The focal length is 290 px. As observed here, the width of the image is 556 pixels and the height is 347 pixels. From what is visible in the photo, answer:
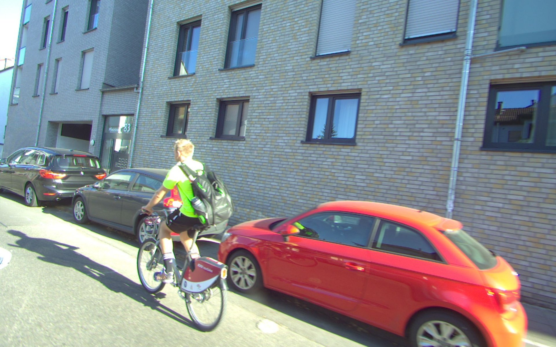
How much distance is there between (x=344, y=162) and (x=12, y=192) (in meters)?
9.84

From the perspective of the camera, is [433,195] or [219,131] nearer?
[433,195]

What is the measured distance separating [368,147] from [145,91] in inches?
363

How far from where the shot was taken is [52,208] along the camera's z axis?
26.8ft

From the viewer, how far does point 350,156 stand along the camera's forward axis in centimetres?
660

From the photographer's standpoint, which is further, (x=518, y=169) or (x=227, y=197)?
(x=518, y=169)

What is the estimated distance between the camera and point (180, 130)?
11139mm

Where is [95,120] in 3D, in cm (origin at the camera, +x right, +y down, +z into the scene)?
(-862, -273, 1338)

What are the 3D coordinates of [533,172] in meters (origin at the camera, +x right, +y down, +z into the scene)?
(4.31, -0.15, 4.85)

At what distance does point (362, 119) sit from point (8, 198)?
1053cm

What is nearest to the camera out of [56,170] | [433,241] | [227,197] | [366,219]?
[227,197]

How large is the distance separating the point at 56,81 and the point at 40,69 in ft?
9.75

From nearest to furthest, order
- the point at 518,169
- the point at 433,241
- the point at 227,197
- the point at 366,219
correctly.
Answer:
the point at 227,197
the point at 433,241
the point at 366,219
the point at 518,169

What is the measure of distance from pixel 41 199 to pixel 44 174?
0.63 m

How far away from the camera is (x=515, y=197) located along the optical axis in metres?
4.96

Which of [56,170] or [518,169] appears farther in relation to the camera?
[56,170]

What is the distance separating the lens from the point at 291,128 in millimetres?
7517

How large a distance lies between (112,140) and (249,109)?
7981 mm

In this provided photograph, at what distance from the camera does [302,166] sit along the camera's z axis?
723 cm

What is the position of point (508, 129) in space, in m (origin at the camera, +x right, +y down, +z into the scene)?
(6.74, -1.46, 8.39)

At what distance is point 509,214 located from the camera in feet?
16.4

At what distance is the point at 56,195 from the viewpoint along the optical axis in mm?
7668

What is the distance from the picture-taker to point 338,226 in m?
3.42
